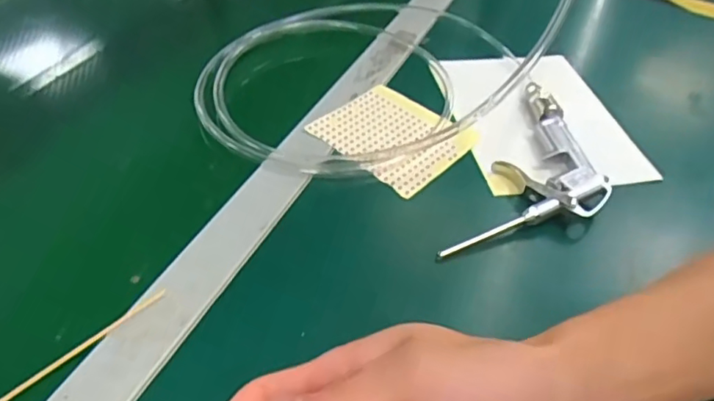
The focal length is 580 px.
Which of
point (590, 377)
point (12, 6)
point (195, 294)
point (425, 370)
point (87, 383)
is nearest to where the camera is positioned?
point (425, 370)

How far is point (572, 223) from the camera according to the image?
1.431 feet

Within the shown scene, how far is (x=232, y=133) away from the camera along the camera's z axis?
47.3 centimetres

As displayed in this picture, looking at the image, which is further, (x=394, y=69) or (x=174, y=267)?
(x=394, y=69)

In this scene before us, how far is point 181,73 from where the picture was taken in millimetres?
828

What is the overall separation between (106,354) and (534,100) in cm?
39.6

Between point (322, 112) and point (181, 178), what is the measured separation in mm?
336

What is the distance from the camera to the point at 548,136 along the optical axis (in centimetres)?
48.0

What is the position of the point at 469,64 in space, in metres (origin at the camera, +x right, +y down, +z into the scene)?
(0.114, -0.138, 0.585)

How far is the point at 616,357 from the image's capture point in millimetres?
258

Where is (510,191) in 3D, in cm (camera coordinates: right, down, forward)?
(12.0, -0.7, 45.1)

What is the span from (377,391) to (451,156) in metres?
0.287

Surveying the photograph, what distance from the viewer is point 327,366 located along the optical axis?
24.0 cm

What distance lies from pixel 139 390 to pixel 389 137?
0.898ft

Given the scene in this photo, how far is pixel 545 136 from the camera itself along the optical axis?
1.585 ft

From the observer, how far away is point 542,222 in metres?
0.417

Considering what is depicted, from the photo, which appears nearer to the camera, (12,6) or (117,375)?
(117,375)

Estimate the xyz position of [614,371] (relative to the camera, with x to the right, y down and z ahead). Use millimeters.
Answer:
(114, 76, 256)

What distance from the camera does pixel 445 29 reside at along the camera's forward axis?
2.025ft

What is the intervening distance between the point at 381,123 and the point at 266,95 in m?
0.203

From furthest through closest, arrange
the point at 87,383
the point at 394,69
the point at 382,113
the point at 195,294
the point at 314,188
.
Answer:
the point at 394,69
the point at 382,113
the point at 314,188
the point at 195,294
the point at 87,383

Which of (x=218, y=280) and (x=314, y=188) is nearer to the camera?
(x=218, y=280)
